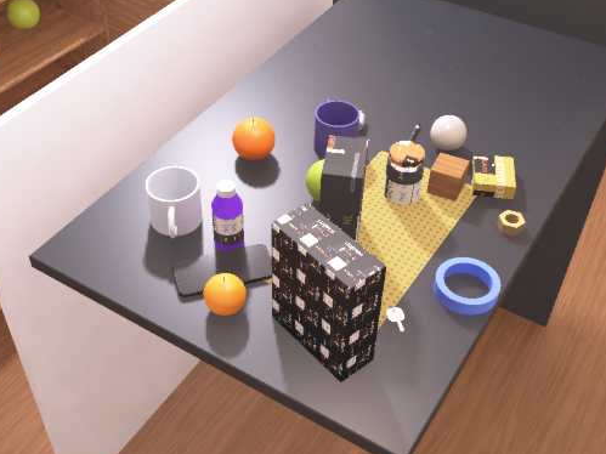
<question>Find the distance between the box @ column 493, row 176 and the jar @ column 405, row 172. Use m. Leave out the unit.</question>
<answer>0.18</answer>
<question>Tell me if the phone @ column 231, row 261 is nearer to the camera than 3 m.</question>
<answer>Yes</answer>
<question>What's the spatial distance between the phone @ column 231, row 261 and the spot at pixel column 515, row 307 in m? Leave out the unit.</question>
<answer>1.40</answer>
